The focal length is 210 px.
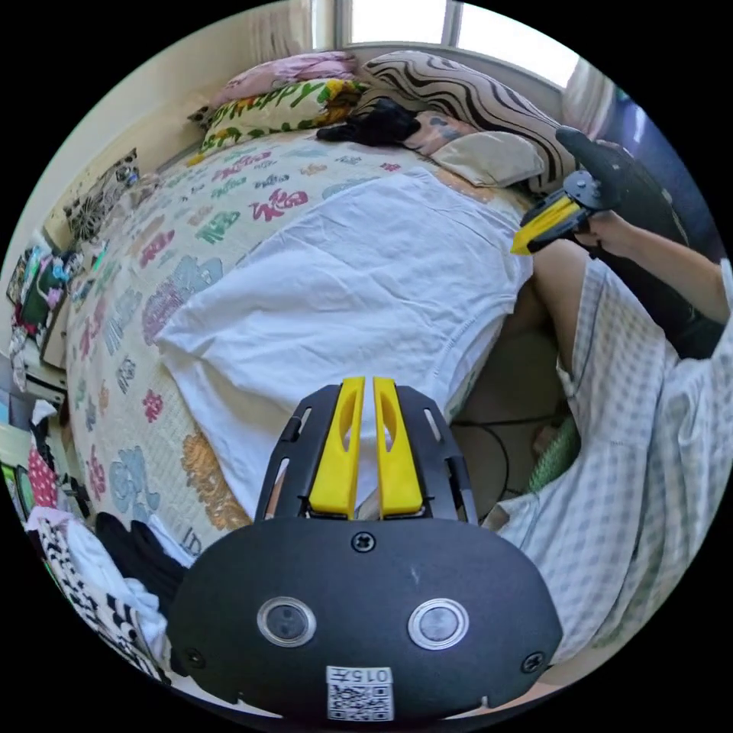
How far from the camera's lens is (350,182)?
358mm

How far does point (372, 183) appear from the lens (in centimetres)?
35.7

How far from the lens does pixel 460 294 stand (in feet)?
0.93

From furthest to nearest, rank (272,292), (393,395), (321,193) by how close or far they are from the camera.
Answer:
(321,193) → (272,292) → (393,395)

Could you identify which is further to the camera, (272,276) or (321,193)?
(321,193)

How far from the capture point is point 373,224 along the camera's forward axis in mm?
311

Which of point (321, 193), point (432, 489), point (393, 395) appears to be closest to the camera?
point (432, 489)

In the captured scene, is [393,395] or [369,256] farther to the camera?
[369,256]

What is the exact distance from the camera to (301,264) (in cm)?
28.7

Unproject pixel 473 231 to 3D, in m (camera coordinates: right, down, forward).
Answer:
(0.190, -0.262, 0.317)

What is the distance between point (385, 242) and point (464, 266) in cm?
13.0

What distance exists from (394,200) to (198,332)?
417 mm

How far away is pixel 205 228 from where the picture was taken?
1.059 feet

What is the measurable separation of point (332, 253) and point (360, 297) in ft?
0.31

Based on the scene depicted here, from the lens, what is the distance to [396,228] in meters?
0.31

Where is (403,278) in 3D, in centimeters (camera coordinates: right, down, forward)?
(4.7, -13.4, 28.1)

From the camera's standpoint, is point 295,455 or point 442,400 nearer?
point 295,455

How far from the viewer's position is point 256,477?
0.686 ft

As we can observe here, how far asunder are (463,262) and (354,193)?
26.4cm

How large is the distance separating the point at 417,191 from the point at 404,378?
415 millimetres

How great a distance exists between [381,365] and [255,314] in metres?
0.19

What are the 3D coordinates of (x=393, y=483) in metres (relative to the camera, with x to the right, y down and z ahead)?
(0.008, 0.037, 0.067)

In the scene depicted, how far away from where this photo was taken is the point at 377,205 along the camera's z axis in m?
0.33
